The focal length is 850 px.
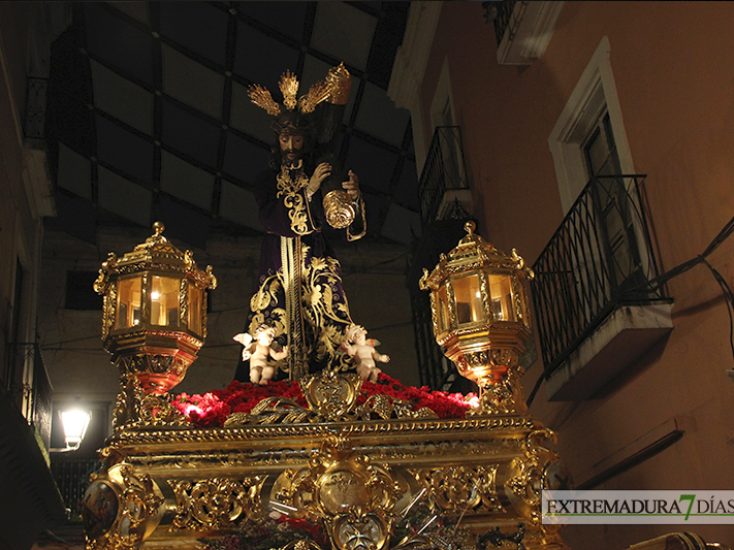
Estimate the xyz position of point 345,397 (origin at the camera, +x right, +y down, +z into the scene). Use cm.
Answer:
(-8, 45, 312)

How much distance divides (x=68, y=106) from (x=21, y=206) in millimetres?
1897

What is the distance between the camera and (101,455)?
296 centimetres

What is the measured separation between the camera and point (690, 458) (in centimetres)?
400

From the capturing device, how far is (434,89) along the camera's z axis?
8.32 m

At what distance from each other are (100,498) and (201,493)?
0.33m

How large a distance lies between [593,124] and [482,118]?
1.69 metres

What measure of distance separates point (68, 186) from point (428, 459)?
8.70 metres

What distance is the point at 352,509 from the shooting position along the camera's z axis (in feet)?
9.26

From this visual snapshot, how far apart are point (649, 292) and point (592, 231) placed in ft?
3.04

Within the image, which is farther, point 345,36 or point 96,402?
point 96,402

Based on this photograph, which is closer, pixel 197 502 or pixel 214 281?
pixel 197 502

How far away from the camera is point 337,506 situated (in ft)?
9.29

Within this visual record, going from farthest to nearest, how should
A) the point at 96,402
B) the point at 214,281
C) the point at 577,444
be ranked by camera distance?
the point at 96,402, the point at 577,444, the point at 214,281

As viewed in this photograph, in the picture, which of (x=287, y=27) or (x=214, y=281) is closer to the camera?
(x=214, y=281)

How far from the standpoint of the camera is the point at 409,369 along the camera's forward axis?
442 inches

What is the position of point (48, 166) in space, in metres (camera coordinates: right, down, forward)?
(-3.15, -1.07, 8.33)

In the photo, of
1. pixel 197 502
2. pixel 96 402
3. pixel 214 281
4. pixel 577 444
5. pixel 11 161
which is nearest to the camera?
pixel 197 502

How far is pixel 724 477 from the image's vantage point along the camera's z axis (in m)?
3.70

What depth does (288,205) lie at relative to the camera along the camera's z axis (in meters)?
3.97

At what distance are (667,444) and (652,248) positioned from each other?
0.97 m

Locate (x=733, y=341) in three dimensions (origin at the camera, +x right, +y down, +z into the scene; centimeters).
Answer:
(151, 27, 354)

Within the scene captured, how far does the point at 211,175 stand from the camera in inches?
394
